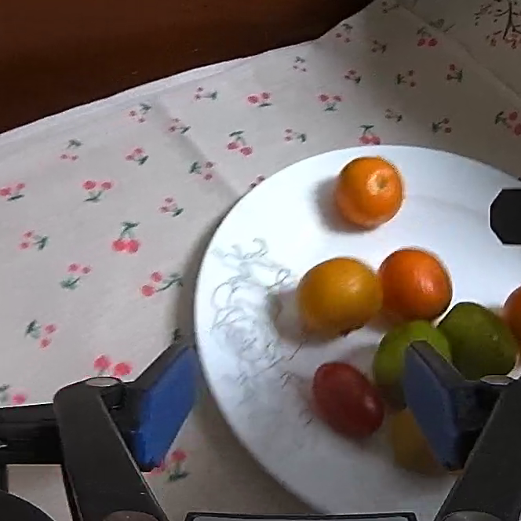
Which one is less deep in the scene, the white plate or the orange at (369, 183)? Tell me briefly.
The white plate.
For my lab report, what is the width of the orange at (369, 183) in centimetres? Tell me briefly.
Somewhere near 3.3 cm.
Which one is farther, camera-wise: the cherry-print cloth or the small red tomato? Answer in a sentence.
The cherry-print cloth is the more distant one.
What would the small red tomato measure tip to tip in centimetres? Tell me briefly.
Looks like 3.2 cm.
